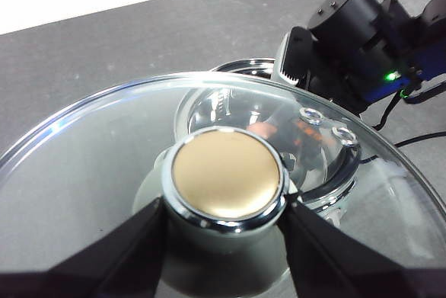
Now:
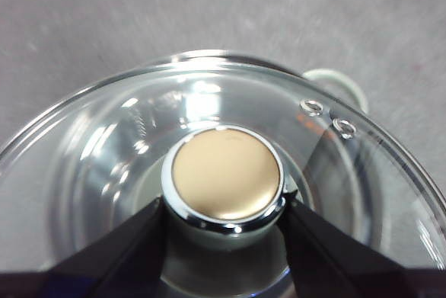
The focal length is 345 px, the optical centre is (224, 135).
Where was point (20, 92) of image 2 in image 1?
hidden
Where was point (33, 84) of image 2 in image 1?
hidden
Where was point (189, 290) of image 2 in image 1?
moved
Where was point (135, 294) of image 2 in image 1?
on the gripper
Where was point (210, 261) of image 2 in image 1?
moved
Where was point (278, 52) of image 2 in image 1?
hidden
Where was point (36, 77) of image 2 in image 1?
hidden
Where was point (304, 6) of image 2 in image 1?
hidden
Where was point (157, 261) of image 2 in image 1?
on the gripper
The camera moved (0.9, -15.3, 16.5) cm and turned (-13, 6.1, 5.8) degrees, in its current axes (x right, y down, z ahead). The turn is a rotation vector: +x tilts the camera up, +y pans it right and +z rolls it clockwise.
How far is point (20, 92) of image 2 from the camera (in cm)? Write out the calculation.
Same point in image 1: hidden, so can't triangulate
Depth by eye ~ 43.4 cm
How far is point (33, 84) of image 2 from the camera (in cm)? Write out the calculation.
Same point in image 1: hidden, so can't triangulate
Depth by eye ~ 43.9 cm
